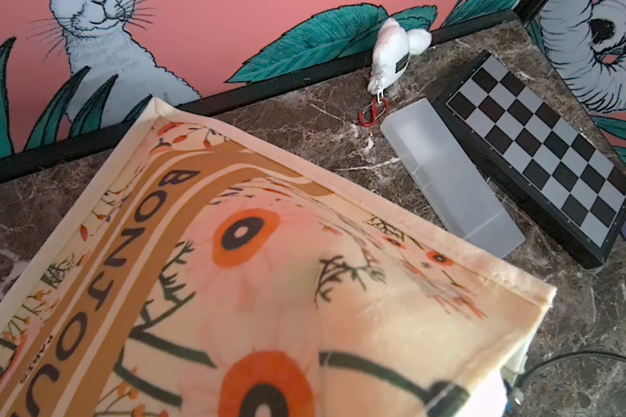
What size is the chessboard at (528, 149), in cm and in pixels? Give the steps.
True span ≈ 27.5 cm
Opposite edges: (458, 85), (618, 232)
Span in the image = sqrt((618 - 458)^2 + (232 - 85)^2) = 217 px
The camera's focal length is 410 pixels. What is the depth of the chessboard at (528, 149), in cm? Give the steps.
Distance = focal length * true span / span in the image = 410 * 27.5 / 217 = 52.0 cm
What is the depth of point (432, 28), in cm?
65.9
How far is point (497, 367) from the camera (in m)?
0.090
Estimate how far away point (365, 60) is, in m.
0.590
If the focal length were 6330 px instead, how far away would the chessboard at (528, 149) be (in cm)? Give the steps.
Distance = focal length * true span / span in the image = 6330 * 27.5 / 217 = 802.2 cm
